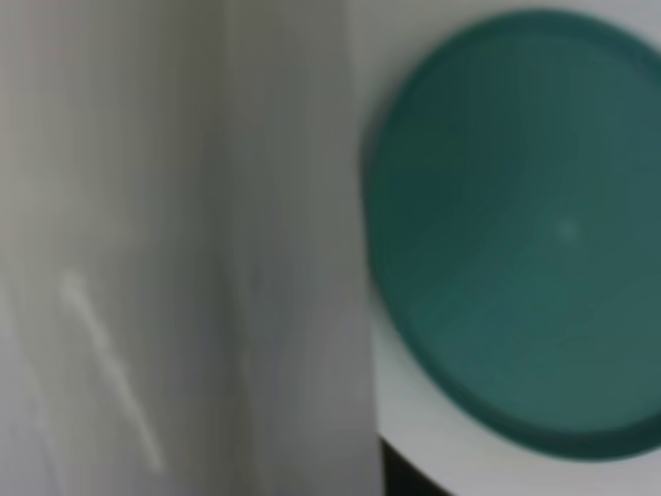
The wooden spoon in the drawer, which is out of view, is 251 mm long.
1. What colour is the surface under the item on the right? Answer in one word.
White
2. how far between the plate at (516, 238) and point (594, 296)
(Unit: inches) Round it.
Approx. 2 in.
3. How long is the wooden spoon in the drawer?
251 mm
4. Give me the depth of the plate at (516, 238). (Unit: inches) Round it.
Approx. 13 in.
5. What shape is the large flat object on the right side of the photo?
Round
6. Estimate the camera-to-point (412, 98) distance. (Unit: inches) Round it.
Approx. 13 in.
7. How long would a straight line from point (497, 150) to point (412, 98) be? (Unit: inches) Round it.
Approx. 2 in.
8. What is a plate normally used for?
Serving or holding food
